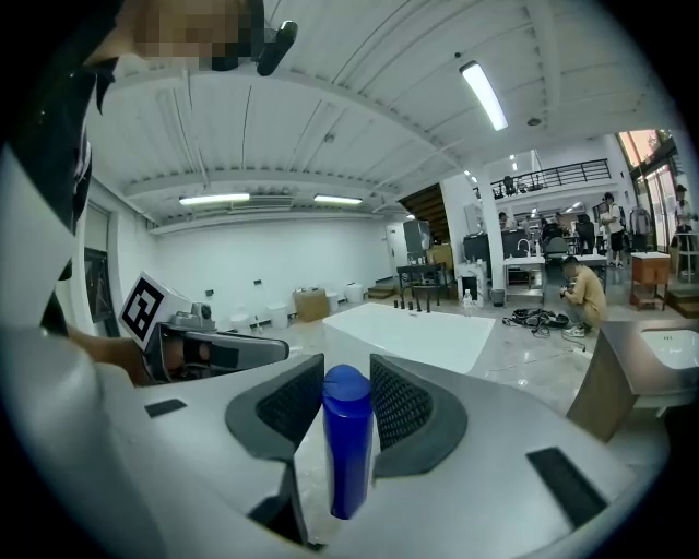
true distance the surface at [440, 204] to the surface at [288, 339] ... 5.10 meters
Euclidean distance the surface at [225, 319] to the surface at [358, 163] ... 4.40 meters
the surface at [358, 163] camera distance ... 2.77 meters
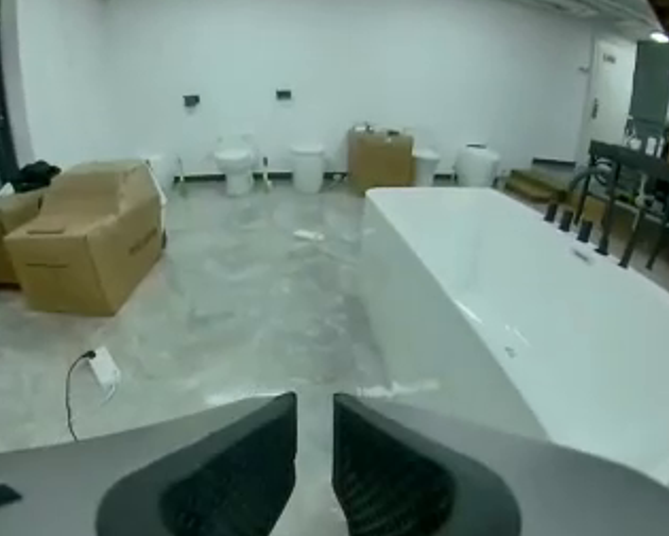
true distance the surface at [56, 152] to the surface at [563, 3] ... 6.31 meters
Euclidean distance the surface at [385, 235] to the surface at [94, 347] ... 1.40 meters
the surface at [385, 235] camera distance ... 1.25 meters
